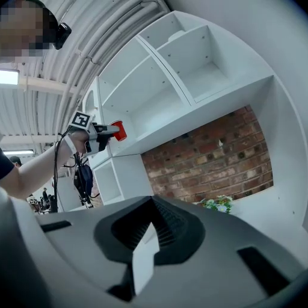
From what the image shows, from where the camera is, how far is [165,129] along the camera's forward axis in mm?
306

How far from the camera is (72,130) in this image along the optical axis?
23.9cm

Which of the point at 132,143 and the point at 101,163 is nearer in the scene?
the point at 132,143

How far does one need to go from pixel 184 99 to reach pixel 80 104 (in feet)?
5.893

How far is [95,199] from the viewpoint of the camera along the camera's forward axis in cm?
133.3

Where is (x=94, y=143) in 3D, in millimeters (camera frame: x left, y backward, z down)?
(211, -284, -37)

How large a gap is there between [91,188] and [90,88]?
2.794 ft

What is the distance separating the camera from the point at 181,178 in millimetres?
575

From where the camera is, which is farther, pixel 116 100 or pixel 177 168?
pixel 177 168

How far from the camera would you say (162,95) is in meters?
0.510

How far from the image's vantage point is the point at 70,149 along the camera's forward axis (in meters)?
0.227

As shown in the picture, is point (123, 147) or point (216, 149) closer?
point (123, 147)

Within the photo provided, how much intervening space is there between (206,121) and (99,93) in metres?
0.654

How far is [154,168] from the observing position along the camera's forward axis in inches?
26.50

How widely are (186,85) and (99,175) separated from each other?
0.807 m

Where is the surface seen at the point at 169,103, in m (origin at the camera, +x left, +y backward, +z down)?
(-0.092, -0.496, -0.299)

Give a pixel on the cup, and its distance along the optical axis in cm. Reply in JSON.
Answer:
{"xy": [121, 133], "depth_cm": 37.7}

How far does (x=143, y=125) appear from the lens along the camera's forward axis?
1.986 ft
